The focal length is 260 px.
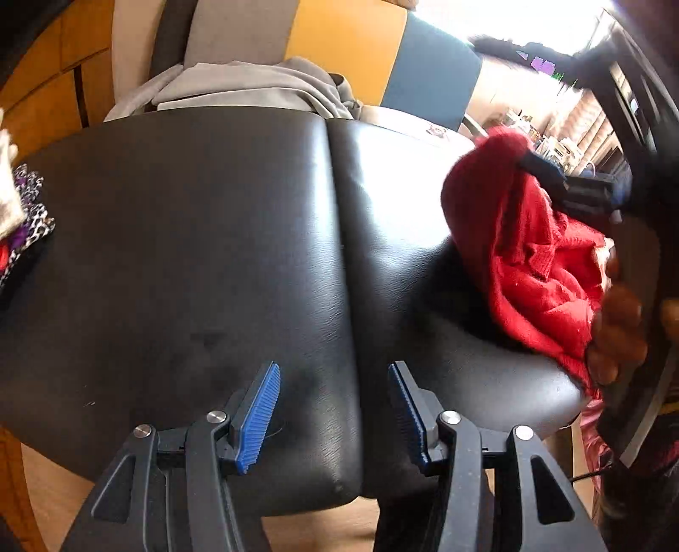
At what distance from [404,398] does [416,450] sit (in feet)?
0.073

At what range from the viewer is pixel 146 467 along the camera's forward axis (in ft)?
0.149

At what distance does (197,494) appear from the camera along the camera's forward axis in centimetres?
4.2

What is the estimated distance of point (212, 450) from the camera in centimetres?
5.8

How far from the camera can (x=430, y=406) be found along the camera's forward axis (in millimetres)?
80

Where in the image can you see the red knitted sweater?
(522,255)

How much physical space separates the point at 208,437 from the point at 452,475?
6.8 centimetres

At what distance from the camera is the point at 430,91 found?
0.781 meters

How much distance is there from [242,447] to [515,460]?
8.1 cm

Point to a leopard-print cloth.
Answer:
(30, 221)

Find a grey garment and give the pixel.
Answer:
(255,85)

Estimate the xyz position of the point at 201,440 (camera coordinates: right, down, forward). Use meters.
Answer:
(-0.038, 0.042, 0.060)

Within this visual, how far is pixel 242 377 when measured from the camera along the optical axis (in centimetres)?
12.3

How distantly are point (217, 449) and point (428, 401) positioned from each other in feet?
0.232

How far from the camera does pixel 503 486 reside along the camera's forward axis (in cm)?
5.0

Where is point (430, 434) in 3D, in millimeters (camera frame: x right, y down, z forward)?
(29, 42, 68)

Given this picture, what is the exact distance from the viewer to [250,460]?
0.069 metres
